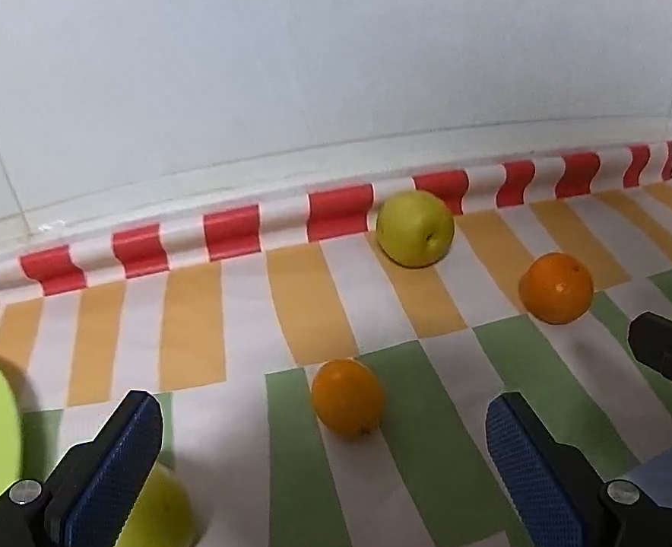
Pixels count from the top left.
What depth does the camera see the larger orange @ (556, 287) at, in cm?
23.9 cm or so.
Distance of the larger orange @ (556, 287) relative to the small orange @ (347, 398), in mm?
I'd say 133 mm.
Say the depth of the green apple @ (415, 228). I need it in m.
Depth: 0.279 m.
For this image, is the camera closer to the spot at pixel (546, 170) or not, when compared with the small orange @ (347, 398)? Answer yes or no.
no
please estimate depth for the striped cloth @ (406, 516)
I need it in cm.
That's 17.5 cm.
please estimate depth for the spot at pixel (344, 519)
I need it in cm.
It's 17.6 cm away.
